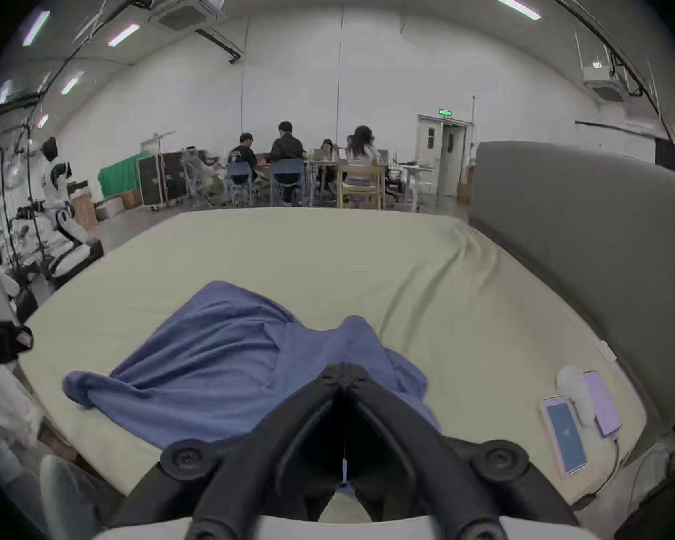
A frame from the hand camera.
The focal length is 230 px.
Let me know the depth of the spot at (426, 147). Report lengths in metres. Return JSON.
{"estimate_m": 5.22}
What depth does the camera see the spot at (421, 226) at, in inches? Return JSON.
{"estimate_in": 43}
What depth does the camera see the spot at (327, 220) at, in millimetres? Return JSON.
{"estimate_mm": 1149}
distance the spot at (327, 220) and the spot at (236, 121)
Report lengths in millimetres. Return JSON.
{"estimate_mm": 5969}
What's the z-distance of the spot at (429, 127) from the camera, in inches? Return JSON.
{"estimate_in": 195}
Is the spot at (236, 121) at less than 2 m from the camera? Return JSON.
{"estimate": false}
